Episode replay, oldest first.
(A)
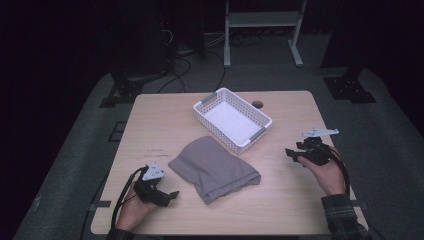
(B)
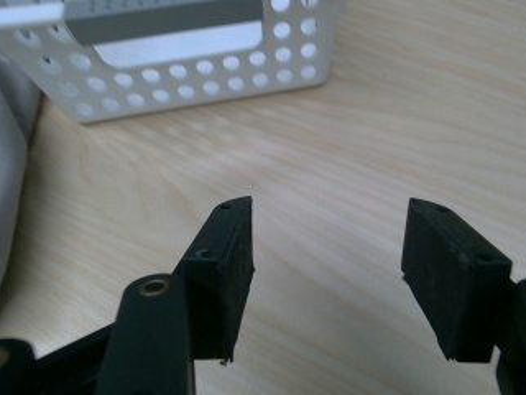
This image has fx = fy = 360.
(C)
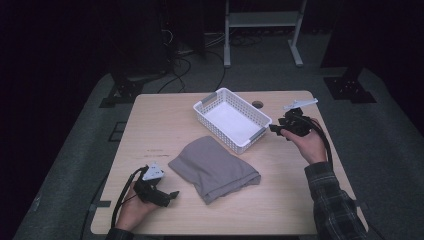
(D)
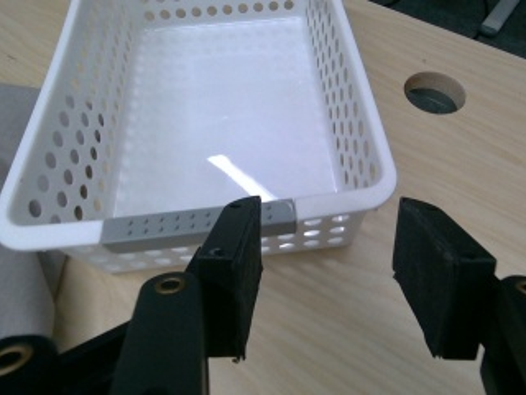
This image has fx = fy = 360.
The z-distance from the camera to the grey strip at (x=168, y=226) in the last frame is 156 millimetres.
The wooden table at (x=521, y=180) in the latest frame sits 231 millimetres from the camera.
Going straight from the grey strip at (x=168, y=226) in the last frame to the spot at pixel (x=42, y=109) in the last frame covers 105 millimetres.
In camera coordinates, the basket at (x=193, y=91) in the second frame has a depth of 208 millimetres.
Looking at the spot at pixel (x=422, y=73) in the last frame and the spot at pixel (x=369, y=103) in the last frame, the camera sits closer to the spot at pixel (x=369, y=103) in the last frame.
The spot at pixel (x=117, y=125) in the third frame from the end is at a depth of 218 millimetres.
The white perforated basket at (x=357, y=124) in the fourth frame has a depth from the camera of 195 millimetres.
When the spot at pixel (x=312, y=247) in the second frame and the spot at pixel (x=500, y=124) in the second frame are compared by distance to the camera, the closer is the spot at pixel (x=312, y=247) in the second frame.
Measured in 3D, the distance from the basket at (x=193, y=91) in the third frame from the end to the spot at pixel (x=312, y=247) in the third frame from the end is 113 millimetres.
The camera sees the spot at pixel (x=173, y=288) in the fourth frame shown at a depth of 70 millimetres.
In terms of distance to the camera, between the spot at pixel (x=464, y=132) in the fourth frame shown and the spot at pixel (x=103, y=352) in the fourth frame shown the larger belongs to the spot at pixel (x=464, y=132) in the fourth frame shown.
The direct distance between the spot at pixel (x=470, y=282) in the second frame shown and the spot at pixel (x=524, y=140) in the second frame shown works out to 167 millimetres.
